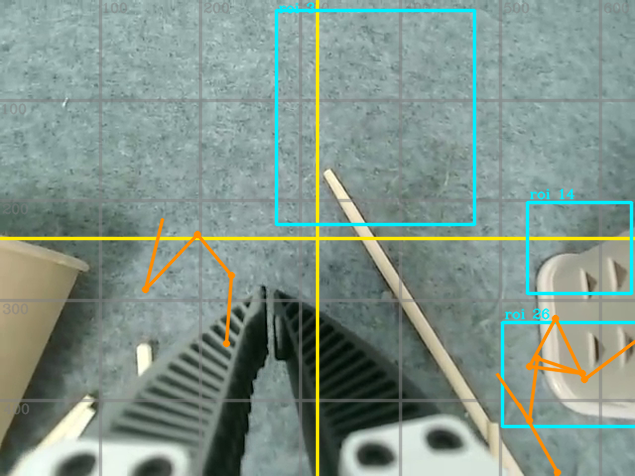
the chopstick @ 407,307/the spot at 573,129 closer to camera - the chopstick @ 407,307
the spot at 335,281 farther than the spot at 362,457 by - 119 millimetres
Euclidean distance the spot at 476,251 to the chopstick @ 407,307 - 43 millimetres
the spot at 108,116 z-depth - 200 millimetres
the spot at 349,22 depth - 226 millimetres
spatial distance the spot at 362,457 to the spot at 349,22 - 209 millimetres
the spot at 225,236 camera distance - 192 millimetres
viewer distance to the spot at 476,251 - 203 millimetres
